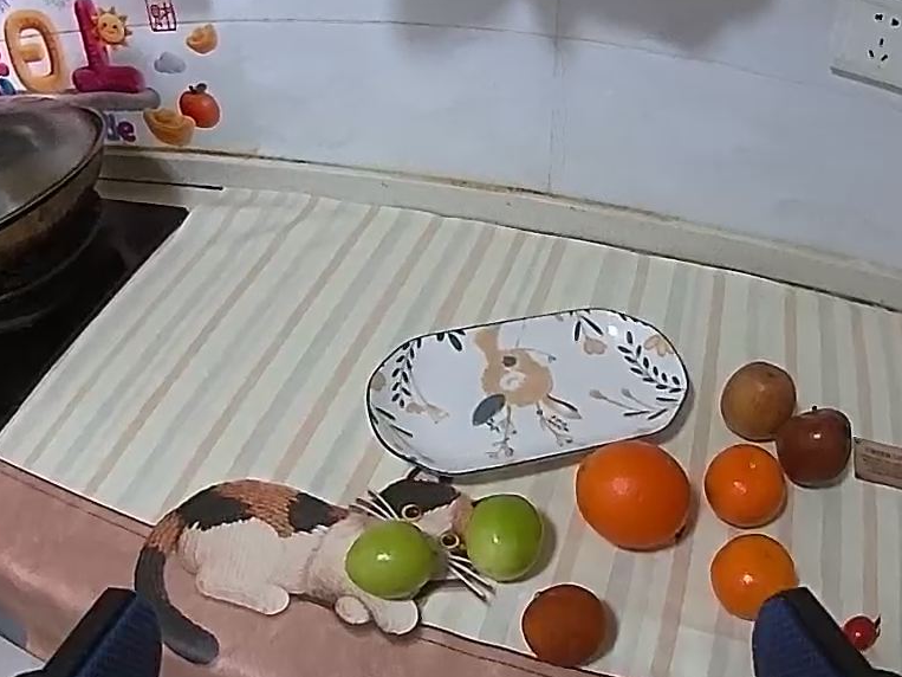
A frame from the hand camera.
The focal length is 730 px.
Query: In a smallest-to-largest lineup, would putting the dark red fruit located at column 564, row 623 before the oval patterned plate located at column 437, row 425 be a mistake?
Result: no
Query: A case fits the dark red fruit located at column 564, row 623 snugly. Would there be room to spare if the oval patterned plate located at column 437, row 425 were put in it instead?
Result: no
